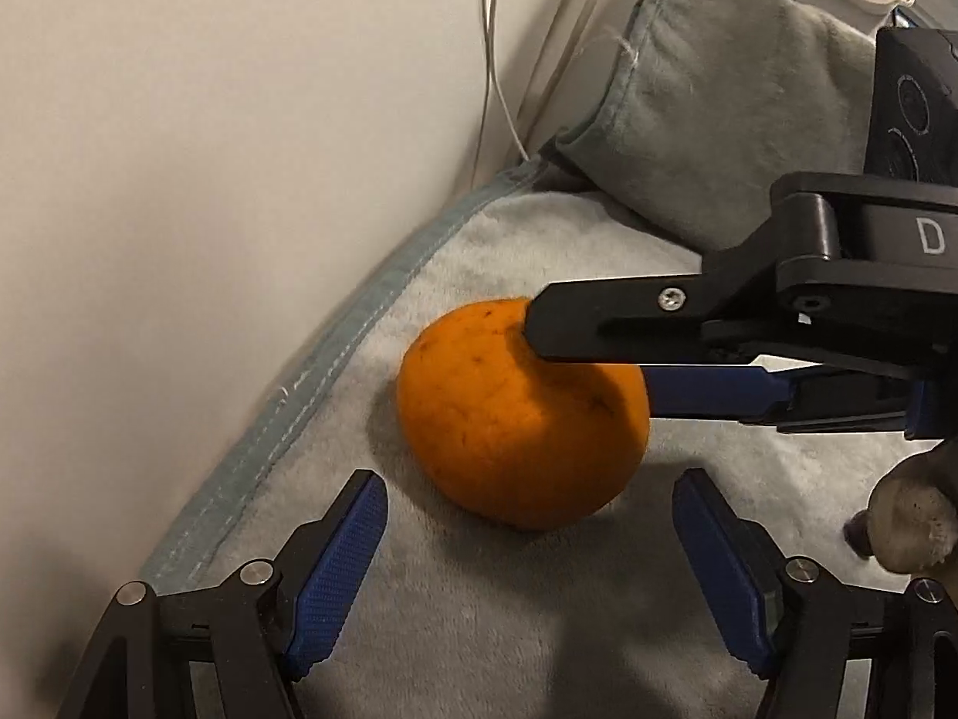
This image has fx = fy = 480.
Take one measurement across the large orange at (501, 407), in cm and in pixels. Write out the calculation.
Real size ≈ 6.8 cm
Edge pixels: (407, 349), (626, 485)
Size in pixels = √((626 − 407)² + (485 − 349)²) = 258 px
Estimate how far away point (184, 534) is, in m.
0.09
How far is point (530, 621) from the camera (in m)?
0.11
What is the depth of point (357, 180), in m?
0.14
